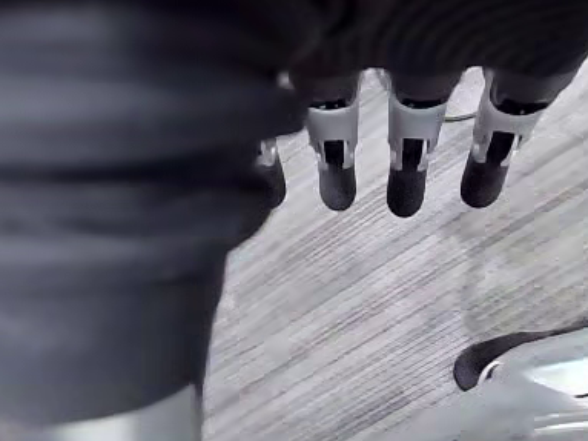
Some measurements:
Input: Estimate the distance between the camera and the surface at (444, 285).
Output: Around 0.559 meters.
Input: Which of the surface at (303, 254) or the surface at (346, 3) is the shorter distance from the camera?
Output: The surface at (346, 3).
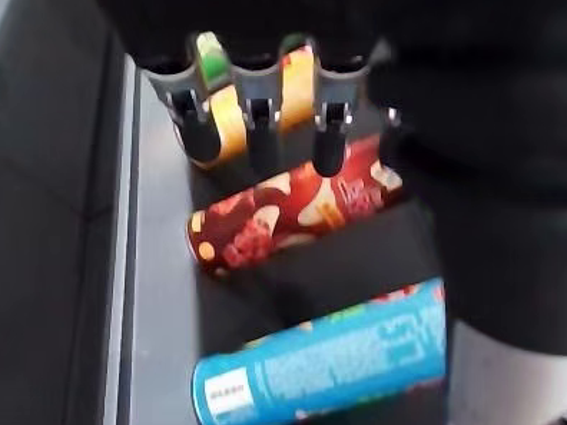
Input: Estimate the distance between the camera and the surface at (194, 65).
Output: Around 0.135 meters.
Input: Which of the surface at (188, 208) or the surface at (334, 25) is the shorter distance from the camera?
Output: The surface at (334, 25).
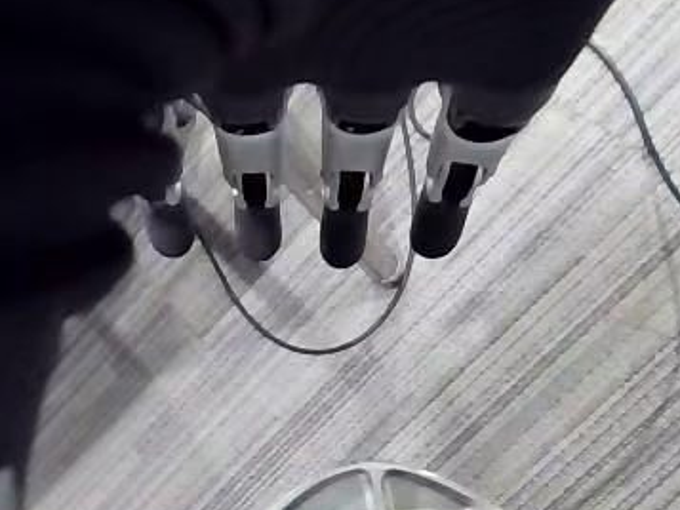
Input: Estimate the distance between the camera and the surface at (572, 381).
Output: Around 0.553 meters.
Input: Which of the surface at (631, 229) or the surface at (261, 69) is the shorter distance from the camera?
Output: The surface at (261, 69).
